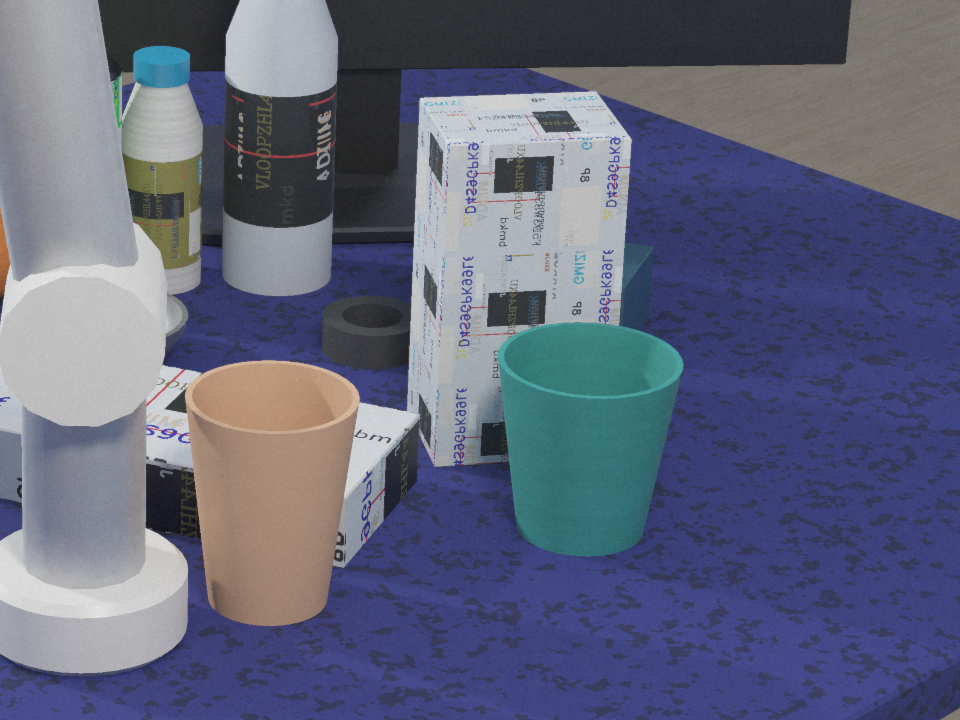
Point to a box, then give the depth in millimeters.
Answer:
(506,248), 1715 millimeters

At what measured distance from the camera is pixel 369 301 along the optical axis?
1.892m

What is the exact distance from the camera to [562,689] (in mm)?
1560

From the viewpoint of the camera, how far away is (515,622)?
63.53 inches

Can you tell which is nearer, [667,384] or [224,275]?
[667,384]

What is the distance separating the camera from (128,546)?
155.3cm

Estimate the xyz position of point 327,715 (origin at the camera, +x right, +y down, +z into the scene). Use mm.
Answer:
(-65, 152, 1530)

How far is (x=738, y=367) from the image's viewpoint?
6.175ft

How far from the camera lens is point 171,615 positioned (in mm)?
1561

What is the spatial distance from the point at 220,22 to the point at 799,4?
1.110 feet

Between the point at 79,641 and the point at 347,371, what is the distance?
13.86 inches

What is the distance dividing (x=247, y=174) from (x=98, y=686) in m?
0.446

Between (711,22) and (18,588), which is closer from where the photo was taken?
(18,588)

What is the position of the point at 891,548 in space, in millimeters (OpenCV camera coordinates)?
(196, 90, 1698)

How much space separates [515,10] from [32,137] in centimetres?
63.5

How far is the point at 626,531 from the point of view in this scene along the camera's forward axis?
66.04 inches

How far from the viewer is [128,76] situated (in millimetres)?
4617
